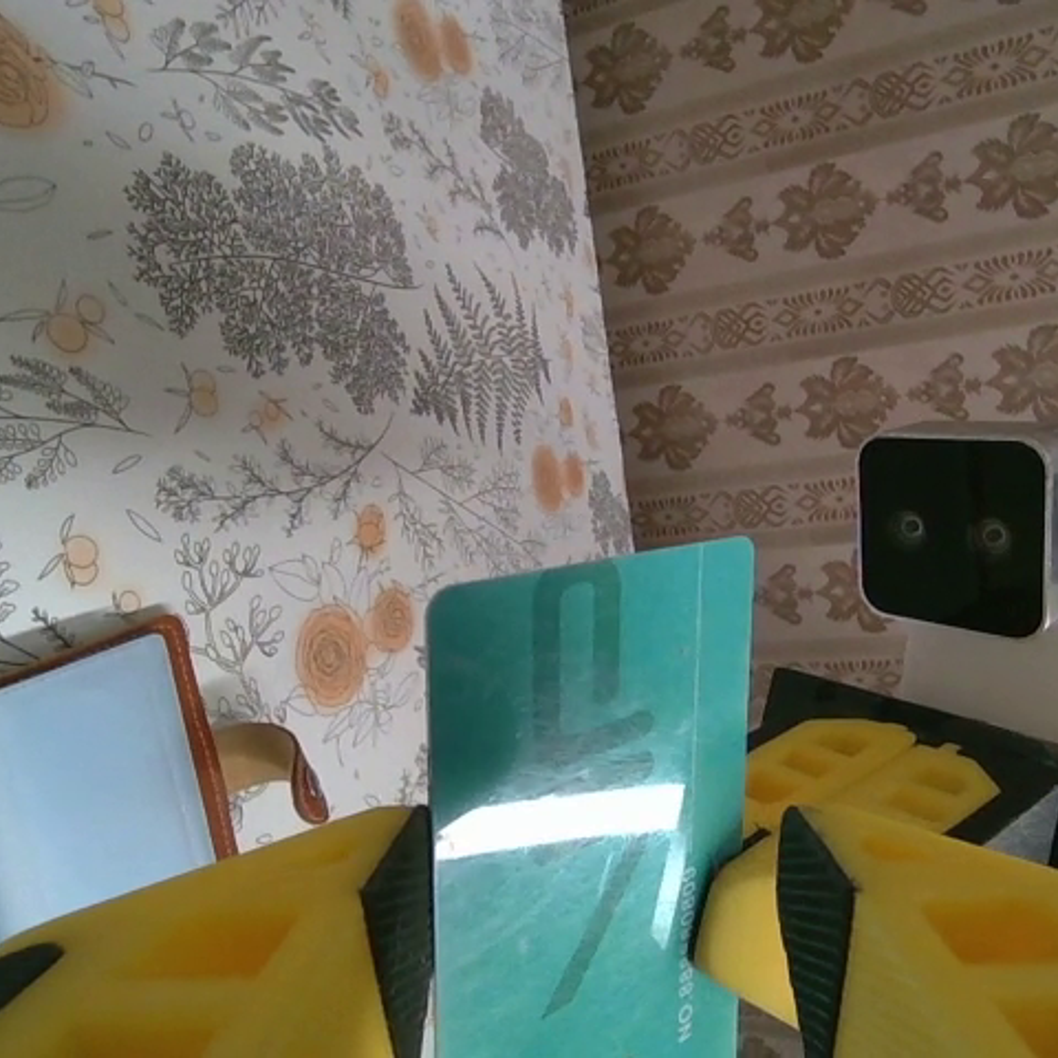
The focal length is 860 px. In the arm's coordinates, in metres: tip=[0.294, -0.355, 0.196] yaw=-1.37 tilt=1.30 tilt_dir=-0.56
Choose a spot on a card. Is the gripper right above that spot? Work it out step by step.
Card: pixel (576, 752)
Spot straight below the gripper: (530, 844)
Offset right in the image ≈ 0.003 m
Offset up in the image ≈ 0.010 m
Image right, in the arm's axes = (cos(yaw), sin(yaw)) = (cos(-1.37), sin(-1.37)) = (0.199, -0.980)
Image up, in the arm's axes = (-sin(yaw), cos(yaw)) = (0.980, 0.199)
Move = offset right · image right + offset up · image up = 0.003 · (0.199, -0.980) + 0.010 · (0.980, 0.199) = (0.010, -0.001) m
Target = tip + move = (0.294, -0.355) + (0.010, -0.001) = (0.304, -0.356) m
Distance to move = √(0.010² + (-0.001)²) = 0.010 m
Lined up (within 0.02 m)? 0.010 < 0.02, so yes
